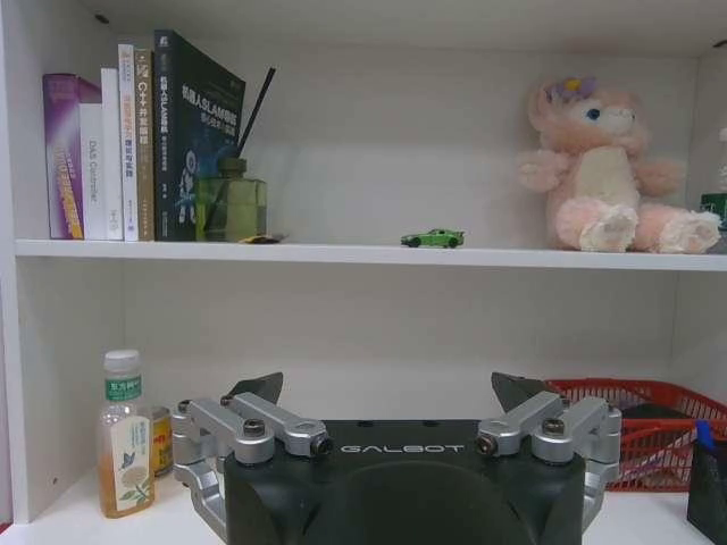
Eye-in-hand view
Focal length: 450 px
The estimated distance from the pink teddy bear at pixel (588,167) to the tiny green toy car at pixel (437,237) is 27 cm.
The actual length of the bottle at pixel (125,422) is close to 21 cm.
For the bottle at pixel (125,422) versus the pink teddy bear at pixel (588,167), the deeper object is the pink teddy bear.
